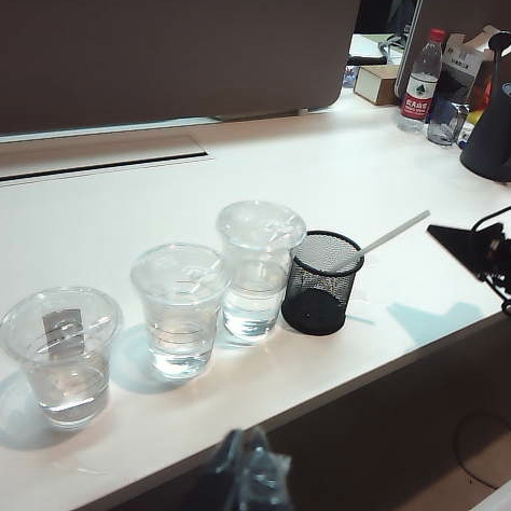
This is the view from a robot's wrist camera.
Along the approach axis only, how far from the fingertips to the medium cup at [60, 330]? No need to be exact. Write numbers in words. Two hundred seventy-four millimetres
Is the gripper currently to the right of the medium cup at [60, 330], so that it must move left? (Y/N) Y
